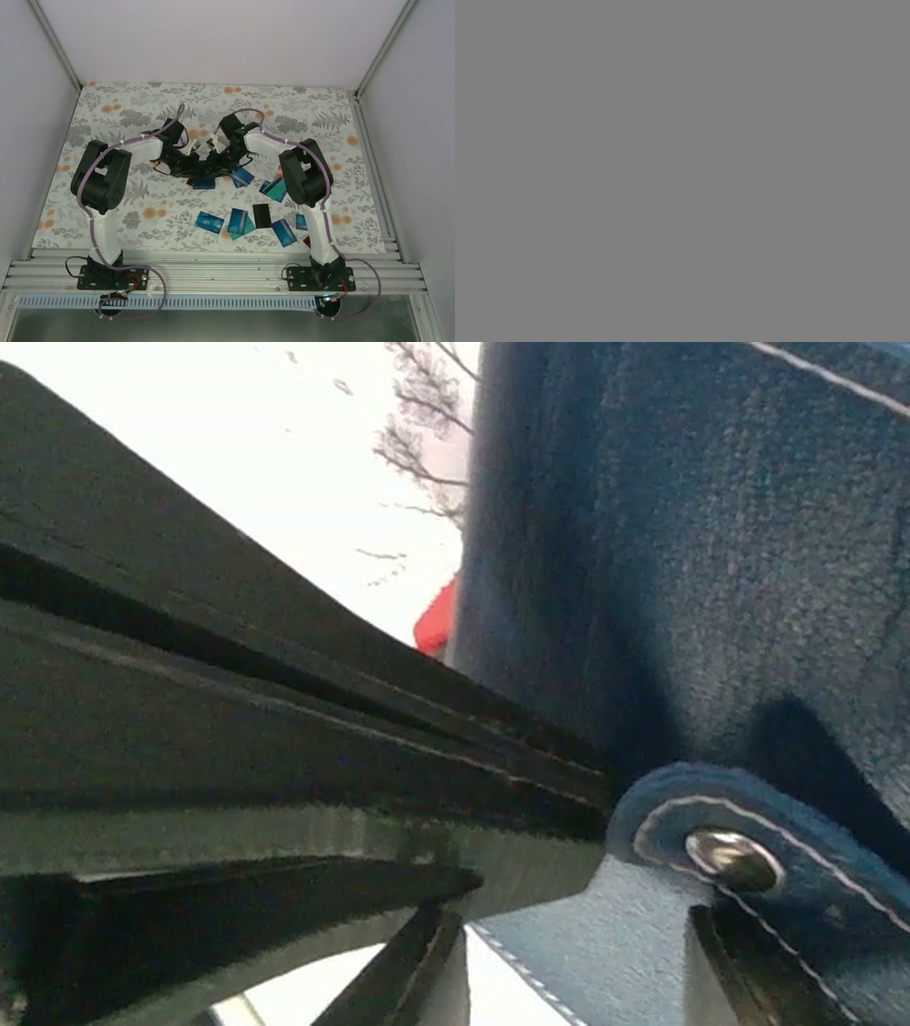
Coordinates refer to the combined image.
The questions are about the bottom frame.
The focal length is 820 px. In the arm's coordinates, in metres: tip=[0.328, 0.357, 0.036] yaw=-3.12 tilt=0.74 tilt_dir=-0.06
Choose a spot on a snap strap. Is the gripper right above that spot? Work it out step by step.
Snap strap: pixel (733, 856)
Going straight down, the gripper lands at: (637, 911)
Error right in the image ≈ 0.016 m
Error up in the image ≈ 0.018 m
Image right, in the arm's axes = (cos(yaw), sin(yaw)) = (cos(-3.12), sin(-3.12)) = (-1.000, -0.022)
Image up, in the arm's axes = (-sin(yaw), cos(yaw)) = (0.022, -1.000)
Move = error right × image right + error up × image up = 0.016 × (-1.000, -0.022) + 0.018 × (0.022, -1.000) = (-0.016, -0.018) m
New position = tip + move = (0.328, 0.357) + (-0.016, -0.018) = (0.312, 0.339) m
Length of the move = √((-0.016)² + (-0.018)²) = 0.024 m
Lined up (within 0.02 m)? 0.024 ≥ 0.02, so no
